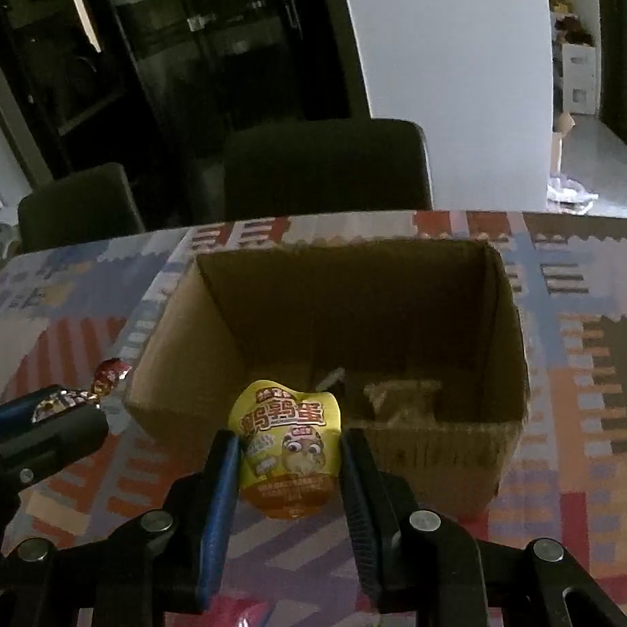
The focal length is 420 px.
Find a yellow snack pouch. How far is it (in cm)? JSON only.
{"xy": [288, 432], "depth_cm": 11.4}
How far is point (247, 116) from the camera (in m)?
1.396
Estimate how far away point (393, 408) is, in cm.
33.6
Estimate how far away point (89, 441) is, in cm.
13.6
